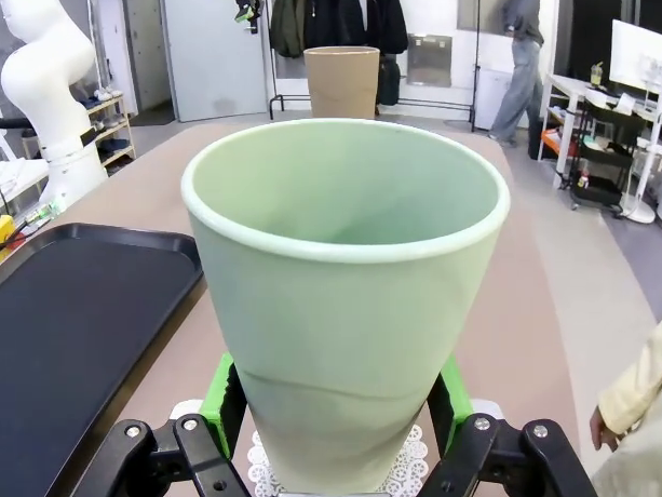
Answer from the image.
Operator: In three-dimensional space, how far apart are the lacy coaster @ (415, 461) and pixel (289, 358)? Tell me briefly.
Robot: 147 mm
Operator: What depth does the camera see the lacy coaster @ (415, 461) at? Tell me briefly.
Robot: Roughly 187 mm.
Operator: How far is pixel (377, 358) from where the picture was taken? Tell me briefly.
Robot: Close to 84 mm.
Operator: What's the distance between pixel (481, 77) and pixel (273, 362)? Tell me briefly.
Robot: 3796 mm or so.
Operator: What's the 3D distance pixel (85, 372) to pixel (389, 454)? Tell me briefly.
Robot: That's roughly 227 mm.
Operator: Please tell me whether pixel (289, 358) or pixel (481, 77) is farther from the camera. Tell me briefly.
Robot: Pixel (481, 77), it's more distant.
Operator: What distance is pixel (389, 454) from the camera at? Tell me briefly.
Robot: That's 129 mm.
